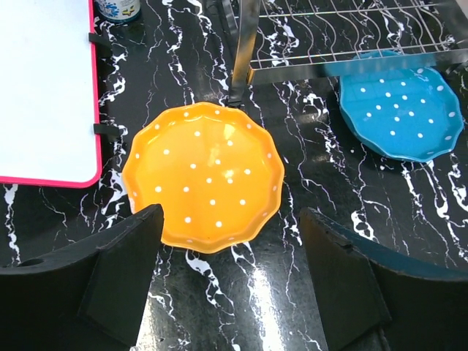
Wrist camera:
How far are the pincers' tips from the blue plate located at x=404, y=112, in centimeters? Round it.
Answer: 41 centimeters
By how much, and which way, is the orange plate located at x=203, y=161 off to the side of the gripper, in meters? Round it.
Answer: left: 0.04 meters
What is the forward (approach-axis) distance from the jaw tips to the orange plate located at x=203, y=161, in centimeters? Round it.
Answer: 17 centimeters
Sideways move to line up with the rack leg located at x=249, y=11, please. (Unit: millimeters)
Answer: right: 15 millimeters
